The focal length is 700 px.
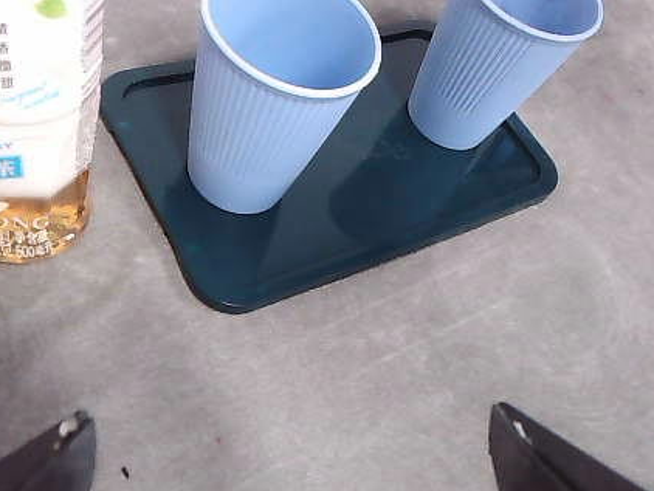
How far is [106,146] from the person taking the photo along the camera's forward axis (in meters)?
0.379

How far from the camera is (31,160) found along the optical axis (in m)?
0.268

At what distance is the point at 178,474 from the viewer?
30.2cm

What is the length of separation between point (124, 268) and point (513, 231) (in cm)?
24.1

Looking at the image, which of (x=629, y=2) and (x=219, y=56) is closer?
(x=219, y=56)

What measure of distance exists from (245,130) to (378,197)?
0.124m

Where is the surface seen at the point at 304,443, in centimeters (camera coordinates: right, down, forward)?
(-1.1, 9.3, 32.8)

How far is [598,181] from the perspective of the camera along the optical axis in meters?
0.502

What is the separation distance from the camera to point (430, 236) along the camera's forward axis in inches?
16.28

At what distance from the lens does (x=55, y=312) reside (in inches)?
12.66

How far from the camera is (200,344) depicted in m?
0.337

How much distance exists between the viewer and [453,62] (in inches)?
16.19

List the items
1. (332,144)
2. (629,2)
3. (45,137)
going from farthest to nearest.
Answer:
(629,2)
(332,144)
(45,137)

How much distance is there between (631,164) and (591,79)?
8.3cm

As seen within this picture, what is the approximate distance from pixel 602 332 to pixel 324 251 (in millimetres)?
177

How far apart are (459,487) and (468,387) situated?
0.175ft

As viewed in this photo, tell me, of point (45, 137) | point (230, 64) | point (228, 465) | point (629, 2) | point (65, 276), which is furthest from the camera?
point (629, 2)

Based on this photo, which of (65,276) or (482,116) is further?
(482,116)

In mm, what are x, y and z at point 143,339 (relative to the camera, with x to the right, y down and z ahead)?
(-87, 45, 329)

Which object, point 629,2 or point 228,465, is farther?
point 629,2

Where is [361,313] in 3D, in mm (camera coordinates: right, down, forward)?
(19, 37, 378)

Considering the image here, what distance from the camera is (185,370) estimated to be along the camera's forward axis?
0.328 m

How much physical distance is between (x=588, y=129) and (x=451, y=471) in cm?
29.8
